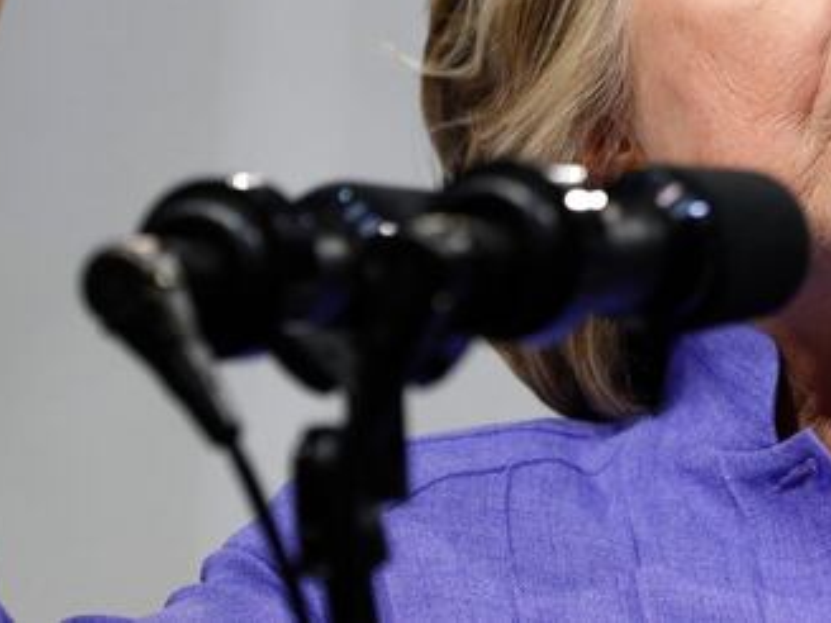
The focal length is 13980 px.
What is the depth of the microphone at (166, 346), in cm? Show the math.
Opposite edges: (88, 256), (239, 437)
Real size across the line of sight ≈ 6.2 cm
Apparent size = √((239 − 88)² + (437 − 256)²) = 236 px
Depth = focal length × real size ÷ apparent size = 13980 × 6.2 ÷ 236 = 367.3 cm
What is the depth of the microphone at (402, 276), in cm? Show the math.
Opposite edges: (82, 294), (811, 258)
Real size across the line of sight ≈ 19.3 cm
Apparent size = √((811 − 82)² + (294 − 258)²) = 730 px
Depth = focal length × real size ÷ apparent size = 13980 × 19.3 ÷ 730 = 369.6 cm
